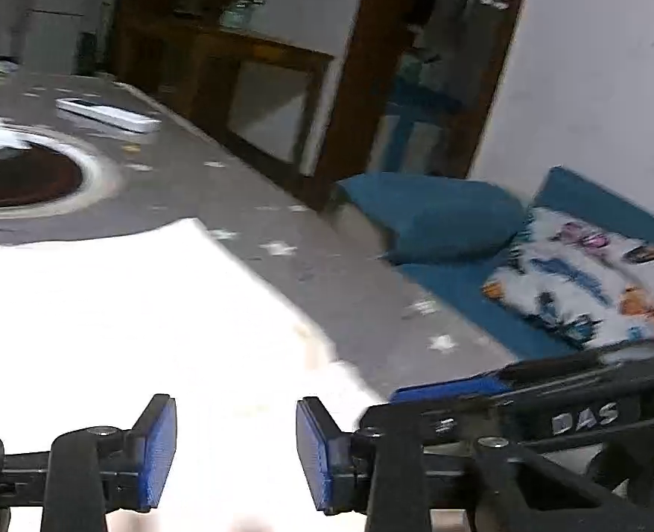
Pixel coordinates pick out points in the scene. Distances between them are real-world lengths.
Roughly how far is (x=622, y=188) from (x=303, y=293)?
1.656 m

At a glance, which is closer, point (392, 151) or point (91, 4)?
point (392, 151)

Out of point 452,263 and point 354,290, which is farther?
point 452,263

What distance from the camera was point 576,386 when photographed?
174mm

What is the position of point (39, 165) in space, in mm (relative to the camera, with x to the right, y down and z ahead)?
(-300, -108, 522)

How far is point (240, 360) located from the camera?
312mm

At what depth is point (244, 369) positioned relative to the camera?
0.306m

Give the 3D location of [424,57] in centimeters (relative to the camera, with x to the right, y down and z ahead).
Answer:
(72.9, -147.5, 372.4)

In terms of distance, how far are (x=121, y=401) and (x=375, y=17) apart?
2.570 m

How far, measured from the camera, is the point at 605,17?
5.388 ft

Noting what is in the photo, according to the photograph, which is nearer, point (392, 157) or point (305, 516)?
point (305, 516)

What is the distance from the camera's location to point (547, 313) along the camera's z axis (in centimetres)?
136.0

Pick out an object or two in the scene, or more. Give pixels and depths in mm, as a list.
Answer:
- blue cushion [441, 211]: 1423 mm

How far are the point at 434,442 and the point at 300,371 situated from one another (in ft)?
0.431

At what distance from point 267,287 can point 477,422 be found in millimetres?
257

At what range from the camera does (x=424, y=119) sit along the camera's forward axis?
11.240 feet

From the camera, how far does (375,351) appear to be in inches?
15.17

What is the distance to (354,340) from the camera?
39.0cm
